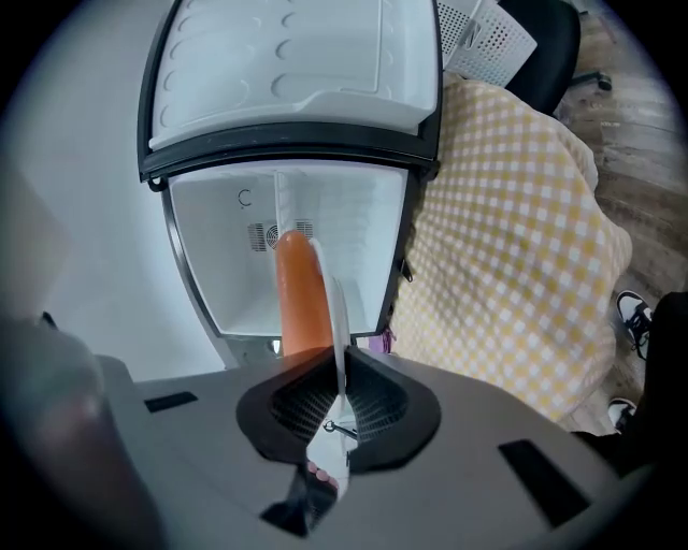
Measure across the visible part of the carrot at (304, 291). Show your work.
Actual size ≈ 3.4 cm
Edges: (278, 294), (325, 289)
Apparent size = √((325 - 278)² + (294 - 289)²) = 47 px
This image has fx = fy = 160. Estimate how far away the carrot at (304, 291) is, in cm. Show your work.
Depth = focal length × actual size / apparent size = 160 × 3.4 / 47 = 11.6 cm
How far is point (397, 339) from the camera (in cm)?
35.6
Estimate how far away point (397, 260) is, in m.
0.304
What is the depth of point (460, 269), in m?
0.184
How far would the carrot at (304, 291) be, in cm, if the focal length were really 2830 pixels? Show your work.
Depth = focal length × actual size / apparent size = 2830 × 3.4 / 47 = 204.7 cm
